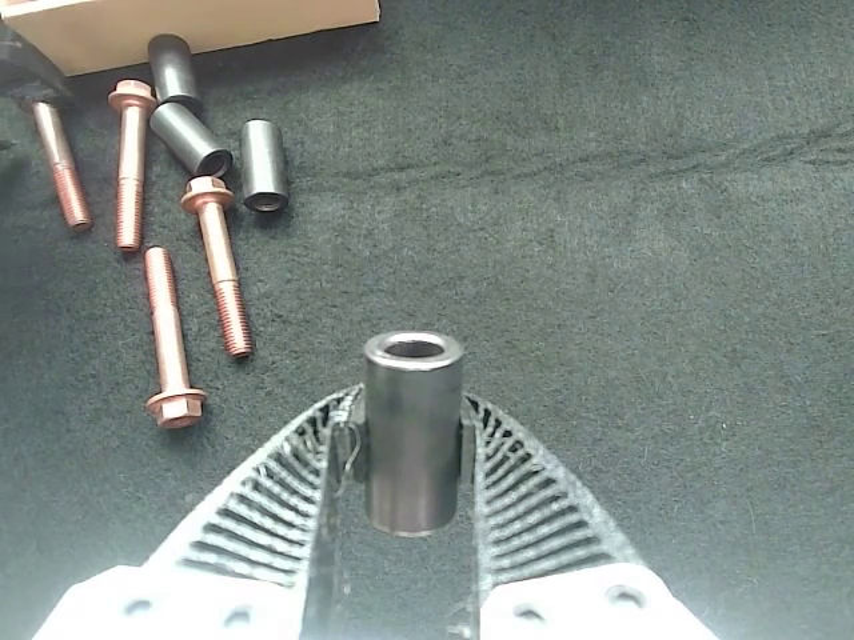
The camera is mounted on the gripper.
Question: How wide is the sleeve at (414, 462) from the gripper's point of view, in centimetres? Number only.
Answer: 1.9

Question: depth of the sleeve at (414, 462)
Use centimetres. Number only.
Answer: 11.4

